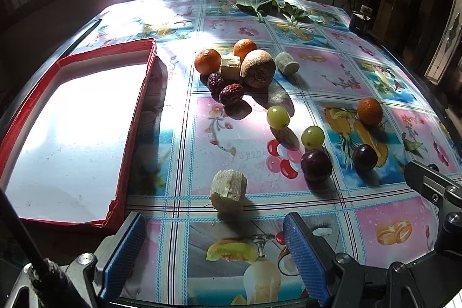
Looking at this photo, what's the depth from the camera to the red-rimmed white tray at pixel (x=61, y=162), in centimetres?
20 centimetres

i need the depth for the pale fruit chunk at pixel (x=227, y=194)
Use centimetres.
15 centimetres

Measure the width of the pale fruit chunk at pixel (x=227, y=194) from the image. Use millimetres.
26 millimetres

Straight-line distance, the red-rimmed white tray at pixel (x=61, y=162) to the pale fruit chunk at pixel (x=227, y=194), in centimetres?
18 centimetres

